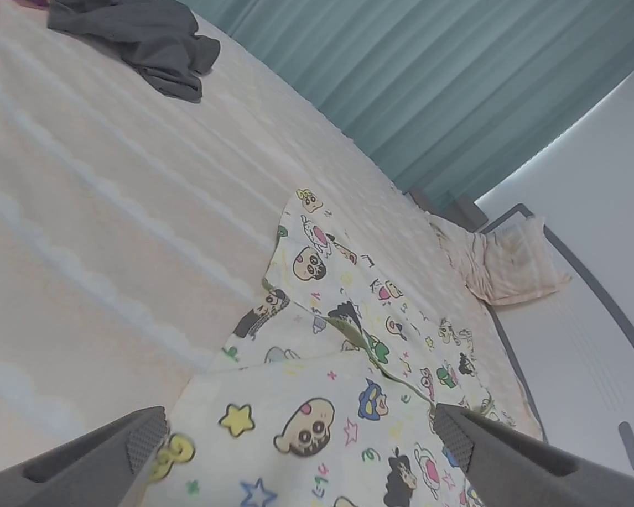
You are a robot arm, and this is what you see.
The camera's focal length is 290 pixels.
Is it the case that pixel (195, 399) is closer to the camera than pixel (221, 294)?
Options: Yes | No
Yes
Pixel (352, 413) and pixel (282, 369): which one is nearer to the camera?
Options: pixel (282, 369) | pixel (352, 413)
pixel (282, 369)
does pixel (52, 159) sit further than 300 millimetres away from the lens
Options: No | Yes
No
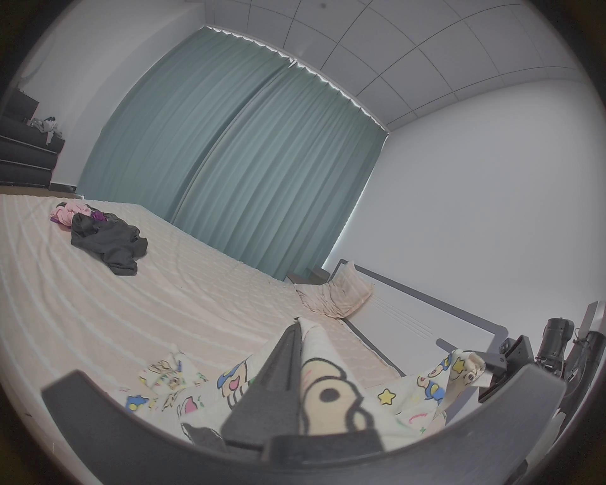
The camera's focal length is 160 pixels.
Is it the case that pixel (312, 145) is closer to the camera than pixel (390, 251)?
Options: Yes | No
No
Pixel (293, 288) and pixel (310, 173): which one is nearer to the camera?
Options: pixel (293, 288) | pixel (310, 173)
pixel (293, 288)
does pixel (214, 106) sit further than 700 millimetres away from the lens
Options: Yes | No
Yes
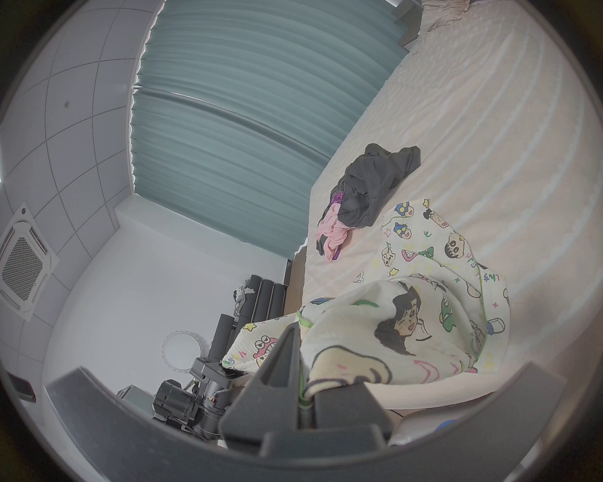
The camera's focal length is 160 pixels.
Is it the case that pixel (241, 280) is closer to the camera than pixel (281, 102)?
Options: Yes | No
No
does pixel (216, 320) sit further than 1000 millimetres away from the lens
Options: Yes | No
Yes
